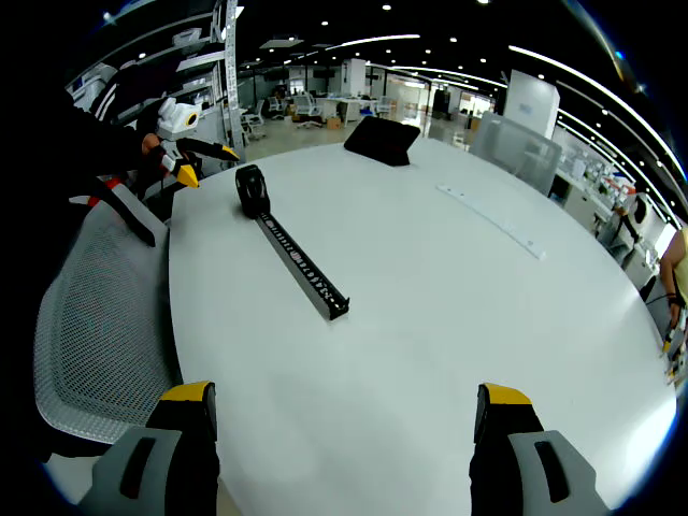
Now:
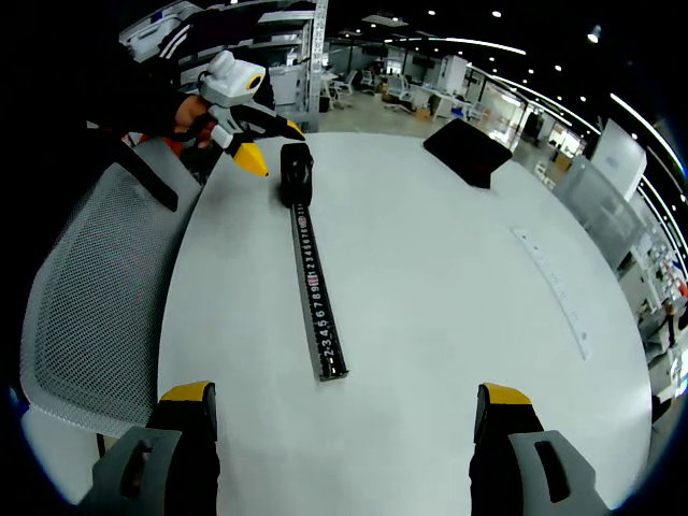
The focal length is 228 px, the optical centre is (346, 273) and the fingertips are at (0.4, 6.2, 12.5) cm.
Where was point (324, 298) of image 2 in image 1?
[321, 278]
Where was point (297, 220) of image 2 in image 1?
[265, 224]
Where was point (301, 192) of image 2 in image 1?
[261, 205]
